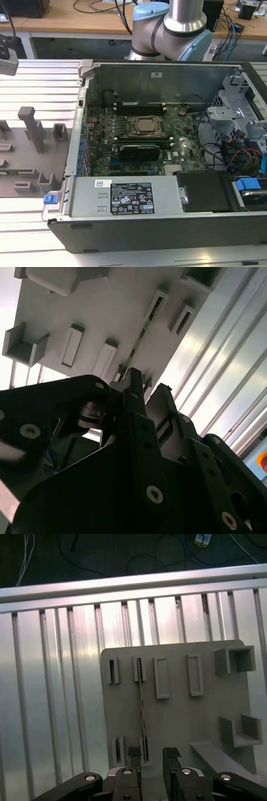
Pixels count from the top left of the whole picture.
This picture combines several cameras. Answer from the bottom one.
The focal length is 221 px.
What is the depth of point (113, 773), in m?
0.119
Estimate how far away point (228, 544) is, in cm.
120.3
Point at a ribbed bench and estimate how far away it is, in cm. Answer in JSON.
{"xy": [33, 700], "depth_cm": 31.1}
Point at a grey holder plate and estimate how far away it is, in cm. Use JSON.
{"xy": [194, 717], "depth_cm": 31.0}
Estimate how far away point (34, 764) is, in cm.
30.7
